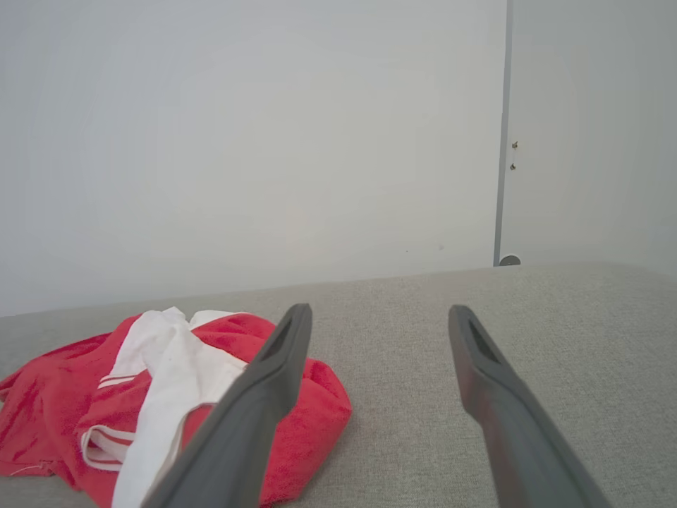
Input: How far away from the viewer does the surface at (343, 182) sit, in cm?
Output: 58.4 centimeters from the camera.
Input: Compare the depth of the surface at (111, 489) and the garment located at (66, 401). Which is farther?
Output: The garment located at (66, 401) is more distant.
Input: From this vantage point, how far off is the surface at (549, 56), in cm?
Output: Looks like 49.5 centimeters.
Input: i need the depth for the surface at (645, 66)
(in cm)
Output: 48.9 centimeters from the camera.
Input: What's the range from the camera to the surface at (218, 274), in cm?
Output: Around 67.0 centimeters.
Input: In this picture, how far from the camera is the surface at (510, 214), in cm?
Output: Roughly 60.4 centimeters.
